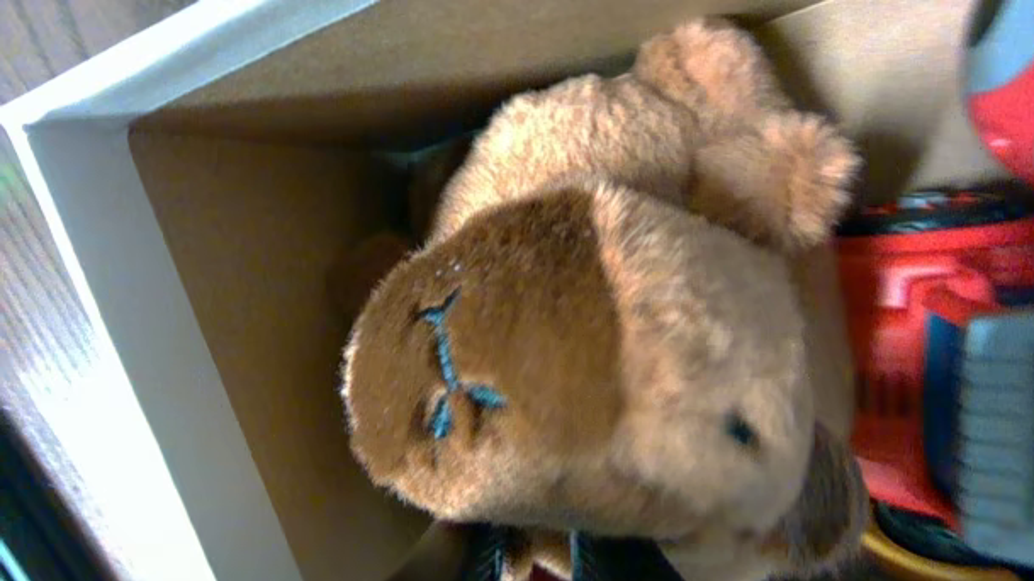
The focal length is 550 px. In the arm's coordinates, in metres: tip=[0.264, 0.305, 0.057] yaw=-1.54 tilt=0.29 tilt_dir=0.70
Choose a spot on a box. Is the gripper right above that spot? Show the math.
Box: pixel (209, 180)
Where the gripper would land: (537, 505)
Gap right in the image ≈ -0.047 m
Gap up in the image ≈ 0.054 m
Image right, in the arm's axes = (cos(yaw), sin(yaw)) = (cos(-1.54), sin(-1.54)) = (0.031, -1.000)
Image up, in the arm's axes = (-sin(yaw), cos(yaw)) = (1.000, 0.031)
Move = gap right × image right + gap up × image up = -0.047 × (0.031, -1.000) + 0.054 × (1.000, 0.031) = (0.053, 0.049) m
New position = tip + move = (0.264, 0.305) + (0.053, 0.049) = (0.317, 0.354) m
Distance to move = √(0.053² + 0.049²) = 0.072 m
Lined up (within 0.02 m)? 0.072 ≥ 0.02, so no
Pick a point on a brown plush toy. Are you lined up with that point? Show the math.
Brown plush toy: pixel (579, 393)
Where the gripper would land: (537, 505)
Gap right in the image ≈ 0.010 m
Gap up in the image ≈ 0.029 m
Image right, in the arm's axes = (cos(yaw), sin(yaw)) = (cos(-1.54), sin(-1.54)) = (0.031, -1.000)
Image up, in the arm's axes = (-sin(yaw), cos(yaw)) = (1.000, 0.031)
Move = gap right × image right + gap up × image up = 0.010 × (0.031, -1.000) + 0.029 × (1.000, 0.031) = (0.029, -0.009) m
New position = tip + move = (0.264, 0.305) + (0.029, -0.009) = (0.293, 0.296) m
Distance to move = √(0.029² + (-0.009)²) = 0.030 m
Lined up (within 0.02 m)? 0.030 ≥ 0.02, so no
